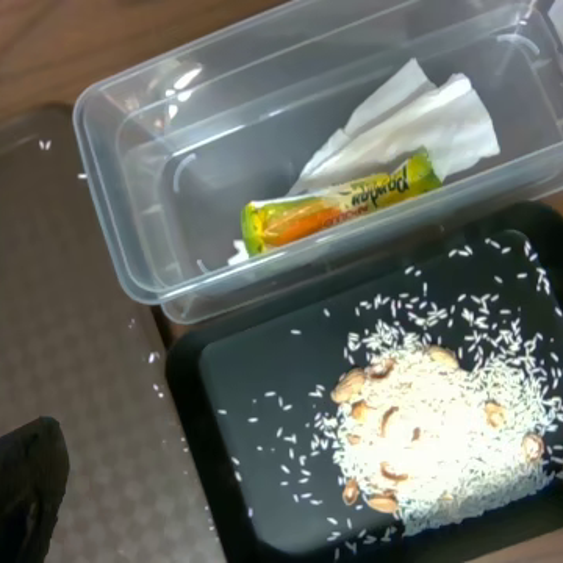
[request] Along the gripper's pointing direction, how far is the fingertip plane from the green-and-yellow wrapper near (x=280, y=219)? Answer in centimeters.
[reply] 24.4 centimeters more.
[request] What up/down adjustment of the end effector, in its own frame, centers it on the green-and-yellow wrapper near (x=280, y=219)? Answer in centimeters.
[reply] You'd move 3.0 centimeters down.
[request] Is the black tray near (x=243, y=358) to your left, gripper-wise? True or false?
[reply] true
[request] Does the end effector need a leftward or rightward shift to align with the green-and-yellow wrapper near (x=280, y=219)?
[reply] The answer is left.
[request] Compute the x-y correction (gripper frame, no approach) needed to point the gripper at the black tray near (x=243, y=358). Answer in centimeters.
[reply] Shift 4.8 centimeters left and 12.7 centimeters down.
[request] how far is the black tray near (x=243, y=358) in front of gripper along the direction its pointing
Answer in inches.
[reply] 9.0 inches.
